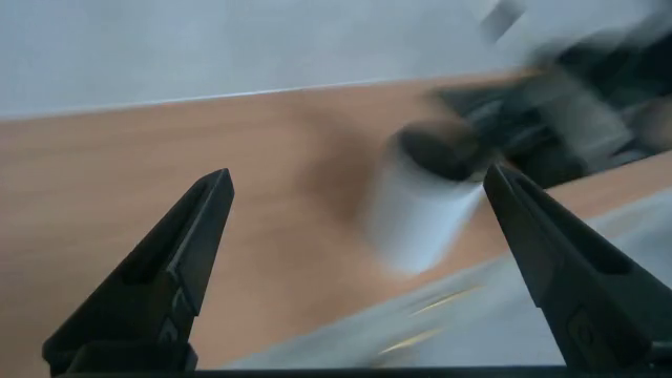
Operator: Tell me which of pixel (412, 47) and pixel (223, 95) sits nearer to the lens.
Options: pixel (223, 95) | pixel (412, 47)
Robot: pixel (223, 95)
Operator: What depth does the camera see pixel (45, 77) at?
Options: 112.1 cm | 64.9 cm
Robot: 64.9 cm
Operator: distance camera pixel (302, 307)
Options: 33.3 cm | 117.3 cm | 77.0 cm | 50.6 cm
Robot: 50.6 cm
Operator: Say the depth of pixel (9, 163).
Options: 104.1 cm | 31.3 cm | 57.1 cm | 189.9 cm
Robot: 57.1 cm
